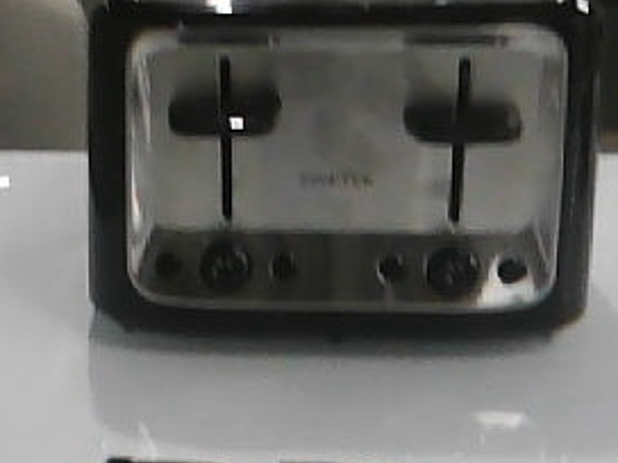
depth from camera for the point at column 239, row 246
[a] 1216 millimetres
[b] 573 millimetres
-> [b]
Give me the range from the camera to the point at column 416, row 157.
[a] 862 millimetres
[b] 558 millimetres
-> [b]
The point at column 598, row 384 to the point at column 153, row 389, how far?
[a] 223 millimetres
[b] 319 millimetres
-> [a]
distance from camera to the point at column 598, row 384?
[a] 321 millimetres
[b] 565 millimetres
-> [b]
